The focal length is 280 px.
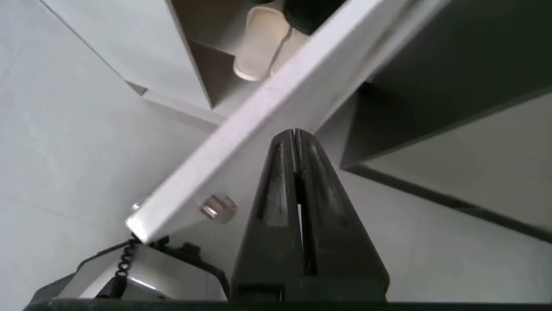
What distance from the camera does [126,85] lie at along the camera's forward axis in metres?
0.872

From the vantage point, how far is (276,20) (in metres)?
0.557

